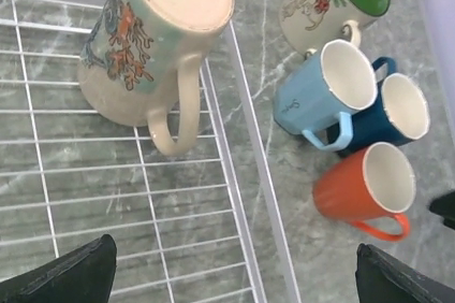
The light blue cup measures 8.7 cm across.
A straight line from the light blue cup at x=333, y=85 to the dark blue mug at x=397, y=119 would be 9.2 cm long.
